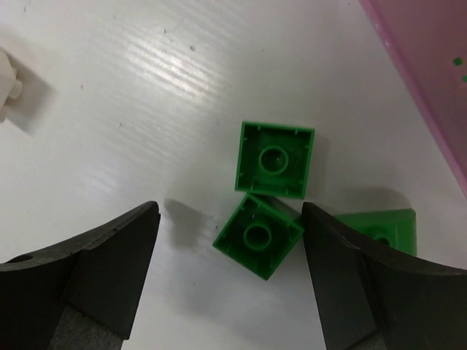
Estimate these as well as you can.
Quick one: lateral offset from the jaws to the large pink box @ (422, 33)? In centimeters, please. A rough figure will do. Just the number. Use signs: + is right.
9

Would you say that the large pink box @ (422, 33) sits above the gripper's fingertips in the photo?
yes

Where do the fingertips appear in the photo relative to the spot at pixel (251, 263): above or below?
above

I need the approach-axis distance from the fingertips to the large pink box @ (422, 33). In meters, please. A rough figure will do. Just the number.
0.05

